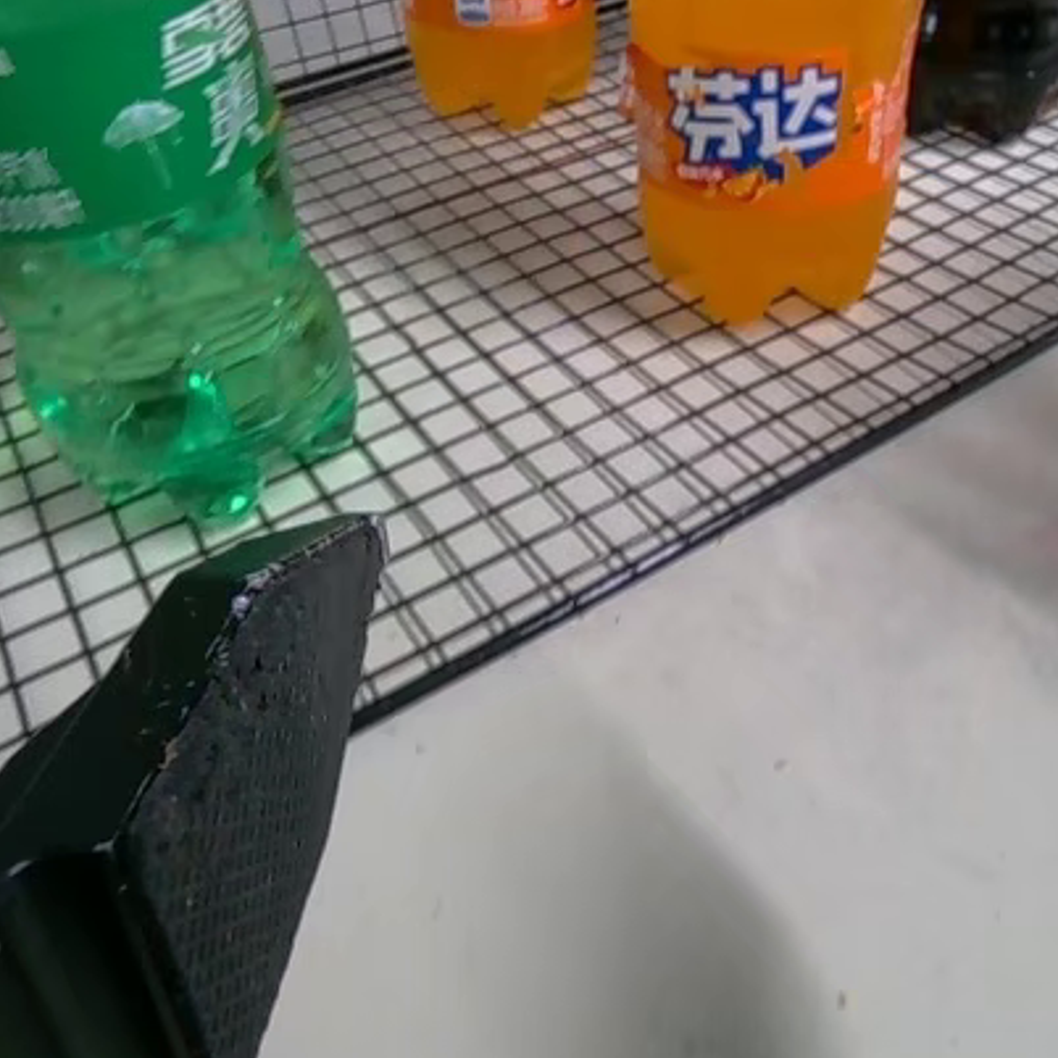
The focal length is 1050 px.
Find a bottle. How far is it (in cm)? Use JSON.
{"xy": [767, 69], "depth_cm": 20.9}
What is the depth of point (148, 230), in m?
0.168
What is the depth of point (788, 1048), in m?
0.130
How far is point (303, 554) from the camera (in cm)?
8.6
